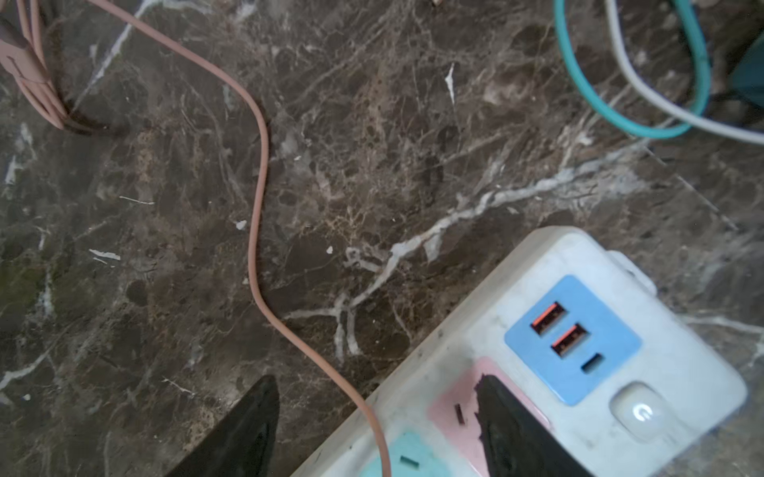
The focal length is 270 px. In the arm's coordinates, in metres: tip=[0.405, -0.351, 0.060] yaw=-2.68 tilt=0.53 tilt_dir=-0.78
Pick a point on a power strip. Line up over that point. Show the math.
Power strip: pixel (563, 325)
Spot straight below the gripper: (396, 343)
Error right in the picture ~ 0.067 m
Error up in the picture ~ 0.019 m
Picture right, in the arm's axes = (cos(yaw), sin(yaw)) = (cos(-2.68), sin(-2.68)) = (-0.895, -0.445)
Picture up, in the arm's axes = (-sin(yaw), cos(yaw)) = (0.445, -0.895)
Move = error right * picture right + error up * picture up = 0.067 * (-0.895, -0.445) + 0.019 * (0.445, -0.895) = (-0.052, -0.047) m
Goal = tip + move = (0.405, -0.351) + (-0.052, -0.047) = (0.353, -0.398) m
Distance to move = sqrt((-0.052)**2 + (-0.047)**2) = 0.070 m
Lined up already (within 0.02 m)? 0.070 >= 0.02, so no
